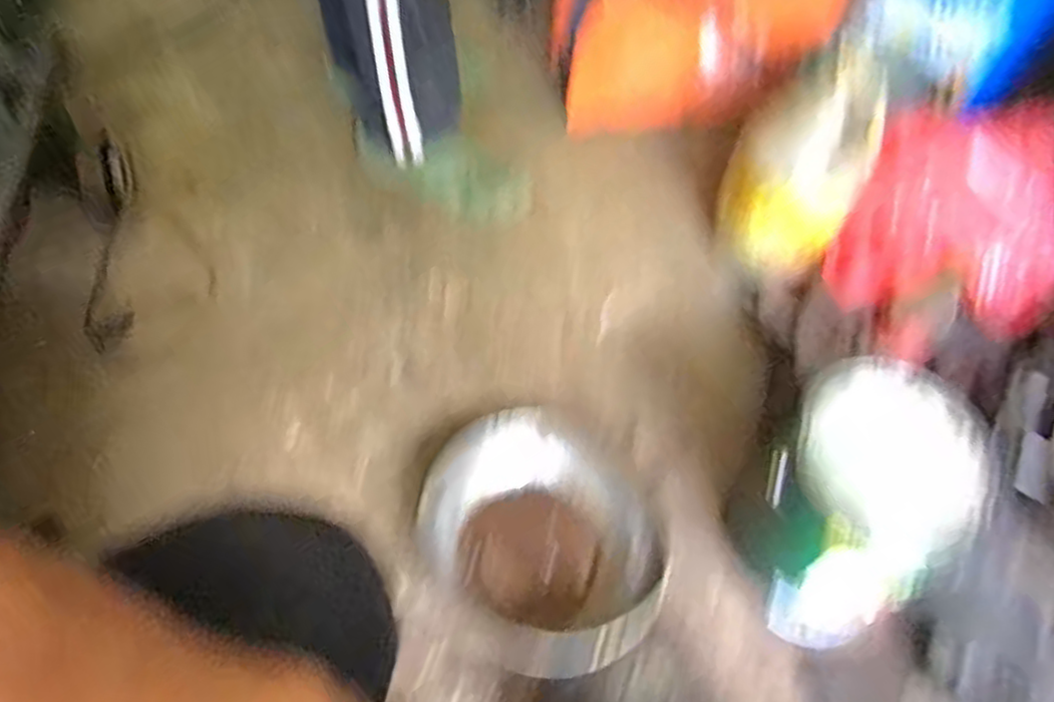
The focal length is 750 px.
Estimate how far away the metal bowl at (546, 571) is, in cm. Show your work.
Edges: (457, 431), (628, 654)
True size ≈ 29.0 cm
Size in the image = √((628 − 457)² + (654 − 431)²) = 281 px
Distance from the camera = focal length × true size ÷ size in the image = 750 × 29.0 ÷ 281 = 77.4 cm
